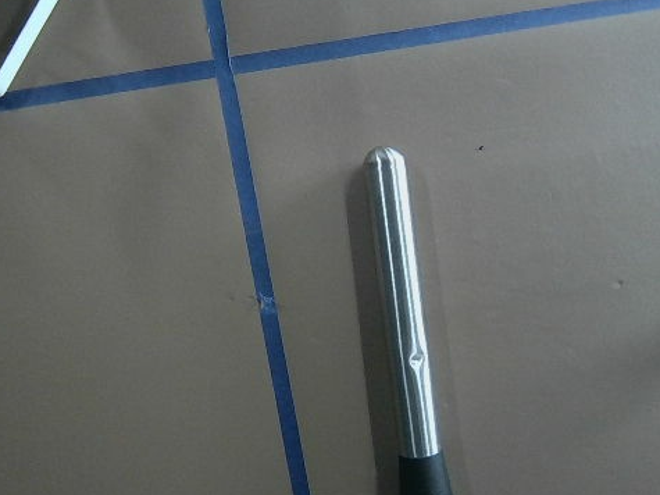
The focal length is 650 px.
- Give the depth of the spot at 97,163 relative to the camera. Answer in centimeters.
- 36.4 centimeters
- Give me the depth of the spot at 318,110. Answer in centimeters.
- 36.5 centimeters
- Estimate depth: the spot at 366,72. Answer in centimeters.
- 36.4 centimeters
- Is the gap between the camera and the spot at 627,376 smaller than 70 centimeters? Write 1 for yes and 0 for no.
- 1
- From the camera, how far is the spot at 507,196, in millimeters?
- 369 millimeters
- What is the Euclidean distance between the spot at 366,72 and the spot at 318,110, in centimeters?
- 3.4 centimeters
